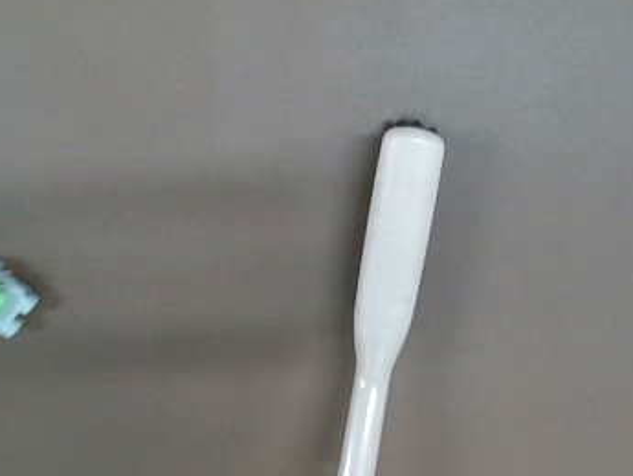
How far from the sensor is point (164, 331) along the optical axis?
0.51 m

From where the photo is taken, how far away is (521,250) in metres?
0.48

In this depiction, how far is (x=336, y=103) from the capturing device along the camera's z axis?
0.48 metres

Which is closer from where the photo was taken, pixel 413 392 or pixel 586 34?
pixel 586 34

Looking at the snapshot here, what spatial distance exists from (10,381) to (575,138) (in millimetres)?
434

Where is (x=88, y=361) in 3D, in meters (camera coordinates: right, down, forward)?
(-0.164, 0.089, 0.515)

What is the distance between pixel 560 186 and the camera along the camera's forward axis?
0.48 meters

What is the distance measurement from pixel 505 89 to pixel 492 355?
0.598 ft

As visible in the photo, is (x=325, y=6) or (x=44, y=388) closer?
(x=325, y=6)

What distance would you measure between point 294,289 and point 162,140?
0.13 meters

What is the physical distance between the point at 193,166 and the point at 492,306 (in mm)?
226

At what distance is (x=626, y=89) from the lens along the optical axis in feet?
1.52

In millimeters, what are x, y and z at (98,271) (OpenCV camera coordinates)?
(-152, 24, 505)

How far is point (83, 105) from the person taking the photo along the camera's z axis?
487 mm

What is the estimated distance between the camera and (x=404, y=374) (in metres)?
0.50

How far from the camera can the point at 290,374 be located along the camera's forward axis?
1.668 feet

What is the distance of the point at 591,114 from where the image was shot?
1.534 feet

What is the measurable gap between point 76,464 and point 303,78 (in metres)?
0.33

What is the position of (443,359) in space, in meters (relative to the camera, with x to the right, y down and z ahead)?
(0.091, 0.087, 0.500)

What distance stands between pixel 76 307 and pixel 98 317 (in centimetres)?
1.7

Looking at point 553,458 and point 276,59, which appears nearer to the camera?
point 276,59
